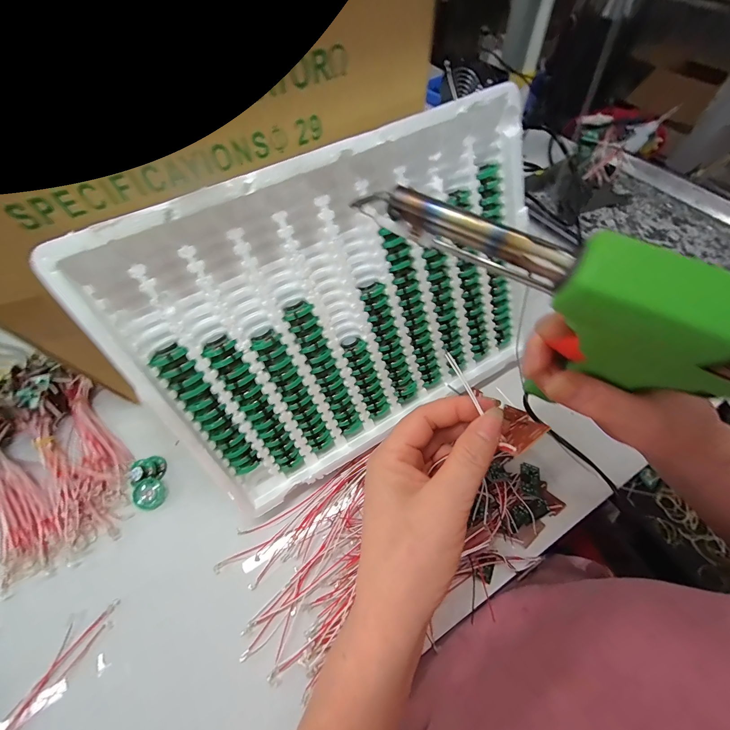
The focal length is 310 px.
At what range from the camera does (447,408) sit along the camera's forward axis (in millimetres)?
192

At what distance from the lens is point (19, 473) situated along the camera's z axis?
12.44 inches

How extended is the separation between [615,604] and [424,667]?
148 millimetres

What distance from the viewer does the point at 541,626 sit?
0.217 metres

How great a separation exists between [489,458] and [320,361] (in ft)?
0.518

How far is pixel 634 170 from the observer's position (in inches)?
21.35

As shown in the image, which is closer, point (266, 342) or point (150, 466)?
point (266, 342)

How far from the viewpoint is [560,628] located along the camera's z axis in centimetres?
20.4

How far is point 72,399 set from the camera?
0.353 meters

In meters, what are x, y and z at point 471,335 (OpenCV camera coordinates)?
(0.113, -0.032, 0.333)

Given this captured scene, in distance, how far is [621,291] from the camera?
113mm

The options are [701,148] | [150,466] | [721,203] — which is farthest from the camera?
[701,148]

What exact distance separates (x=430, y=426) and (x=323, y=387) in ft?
0.398

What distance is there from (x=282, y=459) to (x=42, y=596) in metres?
0.240

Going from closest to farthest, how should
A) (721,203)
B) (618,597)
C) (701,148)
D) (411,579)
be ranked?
(411,579), (618,597), (721,203), (701,148)

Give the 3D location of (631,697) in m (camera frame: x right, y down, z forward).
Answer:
(0.128, 0.159, 0.151)

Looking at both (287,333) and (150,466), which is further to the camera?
(150,466)

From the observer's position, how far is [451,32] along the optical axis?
155.5cm

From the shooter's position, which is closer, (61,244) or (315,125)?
(61,244)

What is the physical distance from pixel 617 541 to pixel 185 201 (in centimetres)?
68.1

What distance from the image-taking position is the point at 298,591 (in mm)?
273

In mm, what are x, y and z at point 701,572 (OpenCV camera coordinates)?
(495, 306, 464)

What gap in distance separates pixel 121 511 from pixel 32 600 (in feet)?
0.293
